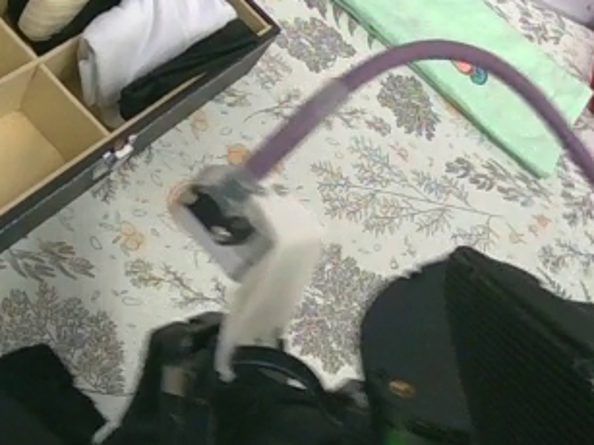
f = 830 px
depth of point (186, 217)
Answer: I'd say 11.6 in.
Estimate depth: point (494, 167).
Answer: 26.9 in, roughly.
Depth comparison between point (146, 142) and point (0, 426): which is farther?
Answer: Point (146, 142) is more distant.
